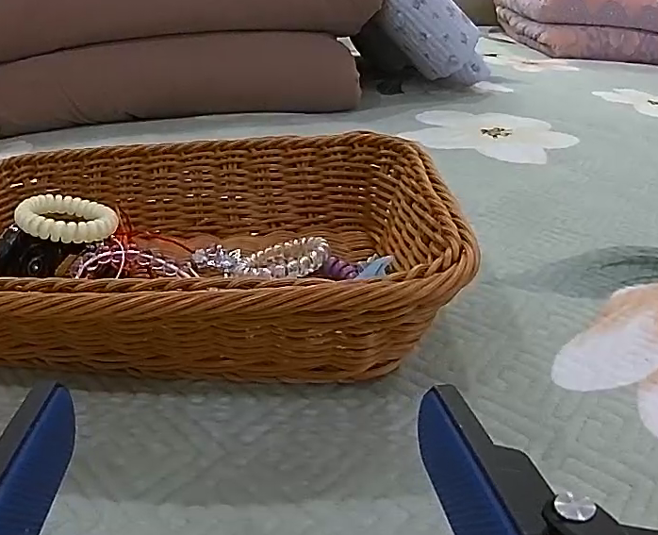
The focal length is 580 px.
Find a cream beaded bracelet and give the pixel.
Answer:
(64, 216)

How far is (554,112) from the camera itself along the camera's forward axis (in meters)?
0.684

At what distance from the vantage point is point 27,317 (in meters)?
0.215

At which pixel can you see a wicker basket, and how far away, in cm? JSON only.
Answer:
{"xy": [168, 310], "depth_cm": 19.7}

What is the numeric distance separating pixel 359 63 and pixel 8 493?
961 mm

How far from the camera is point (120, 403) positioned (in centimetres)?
23.3

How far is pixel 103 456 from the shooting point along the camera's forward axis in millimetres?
207

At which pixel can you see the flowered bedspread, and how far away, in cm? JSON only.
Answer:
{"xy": [583, 461], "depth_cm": 19.9}

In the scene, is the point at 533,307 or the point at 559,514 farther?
the point at 533,307

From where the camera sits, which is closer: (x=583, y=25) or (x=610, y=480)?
(x=610, y=480)

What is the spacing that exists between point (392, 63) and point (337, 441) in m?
0.702

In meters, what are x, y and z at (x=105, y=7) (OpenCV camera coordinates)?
(-0.272, -0.325, 0.630)

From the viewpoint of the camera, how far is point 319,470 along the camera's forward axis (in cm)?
20.5

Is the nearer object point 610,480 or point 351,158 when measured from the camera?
point 610,480

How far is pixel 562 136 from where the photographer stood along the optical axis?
582 mm

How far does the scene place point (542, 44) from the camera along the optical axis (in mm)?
1208

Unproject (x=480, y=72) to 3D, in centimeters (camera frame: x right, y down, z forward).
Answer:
(21.9, -26.9, 76.5)

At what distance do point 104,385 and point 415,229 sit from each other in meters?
0.163

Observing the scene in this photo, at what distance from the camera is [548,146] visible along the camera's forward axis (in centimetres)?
55.0

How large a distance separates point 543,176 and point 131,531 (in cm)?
42.1
